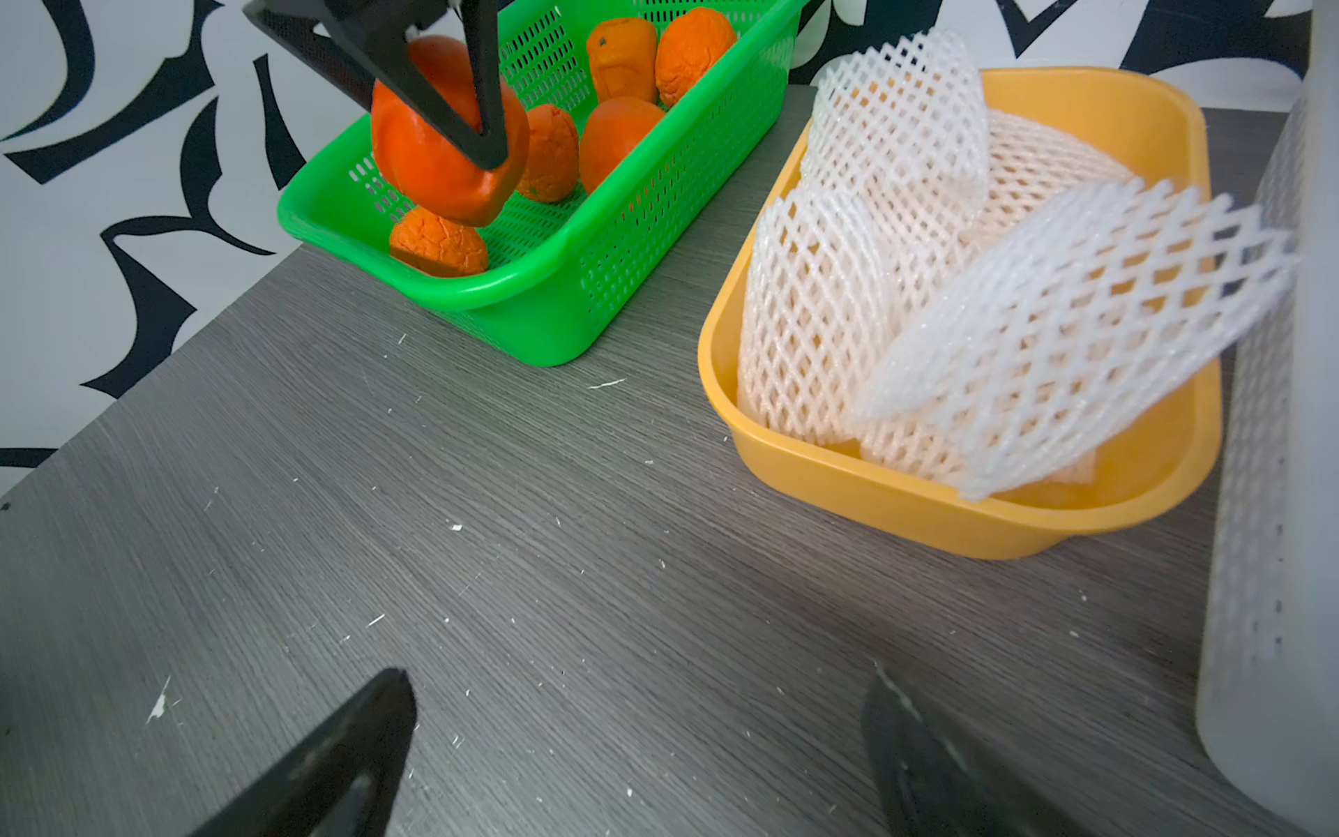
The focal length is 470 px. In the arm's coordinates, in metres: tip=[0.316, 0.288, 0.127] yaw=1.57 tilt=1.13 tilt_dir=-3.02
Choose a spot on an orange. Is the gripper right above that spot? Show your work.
Orange: pixel (625, 117)
Spot straight below the gripper: (721, 745)
Error right in the picture ≈ -0.022 m
Error up in the picture ≈ 0.322 m
Picture right, in the arm's axes = (cos(yaw), sin(yaw)) = (cos(1.57), sin(1.57)) = (0.001, 1.000)
Picture up, in the arm's axes = (-sin(yaw), cos(yaw)) = (-1.000, 0.001)
Move = error right × picture right + error up × picture up = -0.022 × (0.001, 1.000) + 0.322 × (-1.000, 0.001) = (-0.322, -0.022) m
New position = tip + move = (0.316, 0.288) + (-0.322, -0.022) = (-0.006, 0.266) m
Distance to move = √((-0.322)² + (-0.022)²) = 0.323 m
Lined up (within 0.02 m)? 0.323 ≥ 0.02, so no
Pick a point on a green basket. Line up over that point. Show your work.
Green basket: pixel (574, 254)
Spot straight below the gripper: (721, 745)
Error right in the picture ≈ -0.039 m
Error up in the picture ≈ 0.172 m
Picture right, in the arm's axes = (cos(yaw), sin(yaw)) = (cos(1.57), sin(1.57)) = (0.001, 1.000)
Picture up, in the arm's axes = (-sin(yaw), cos(yaw)) = (-1.000, 0.001)
Move = error right × picture right + error up × picture up = -0.039 × (0.001, 1.000) + 0.172 × (-1.000, 0.001) = (-0.172, -0.039) m
New position = tip + move = (0.316, 0.288) + (-0.172, -0.039) = (0.144, 0.249) m
Distance to move = √((-0.172)² + (-0.039)²) = 0.176 m
Already lined up (within 0.02 m)? 0.176 ≥ 0.02, so no
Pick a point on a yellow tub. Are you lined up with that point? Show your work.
Yellow tub: pixel (1123, 111)
Spot straight below the gripper: (721, 745)
Error right in the picture ≈ 0.226 m
Error up in the picture ≈ 0.234 m
Picture right, in the arm's axes = (cos(yaw), sin(yaw)) = (cos(1.57), sin(1.57)) = (0.001, 1.000)
Picture up, in the arm's axes = (-sin(yaw), cos(yaw)) = (-1.000, 0.001)
Move = error right × picture right + error up × picture up = 0.226 × (0.001, 1.000) + 0.234 × (-1.000, 0.001) = (-0.234, 0.226) m
New position = tip + move = (0.316, 0.288) + (-0.234, 0.226) = (0.082, 0.514) m
Distance to move = √((-0.234)² + 0.226²) = 0.325 m
Lined up (within 0.02 m)? 0.325 ≥ 0.02, so no
